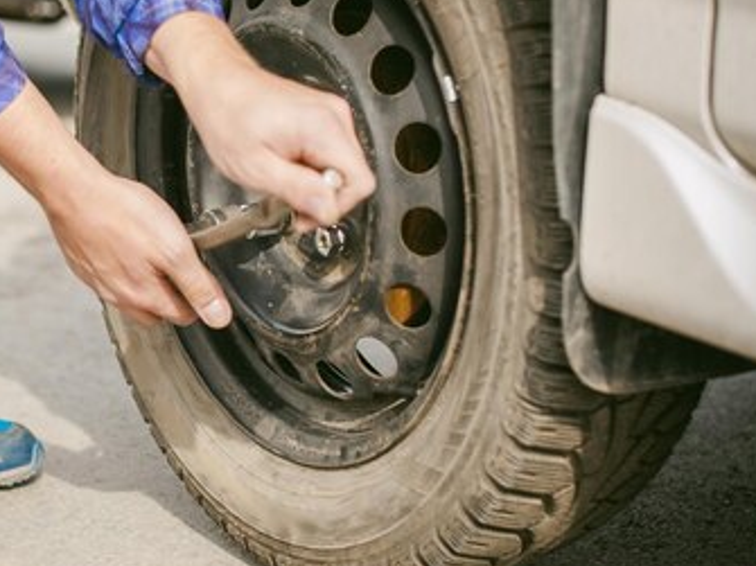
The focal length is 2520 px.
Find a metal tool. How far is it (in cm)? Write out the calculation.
Position in the image: (247, 219)
Opposite edges: (192, 240), (341, 183)
Apparent size = √((341 - 192)² + (240 - 183)²) = 160 px
Real size ≈ 10.7 cm
Distance = focal length · real size / apparent size = 2520 · 10.7 / 160 = 168.5 cm
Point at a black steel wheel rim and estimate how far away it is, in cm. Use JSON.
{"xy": [357, 273], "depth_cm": 175.4}
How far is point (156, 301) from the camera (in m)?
1.691
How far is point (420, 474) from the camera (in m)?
1.673
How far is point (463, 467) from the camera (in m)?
1.635
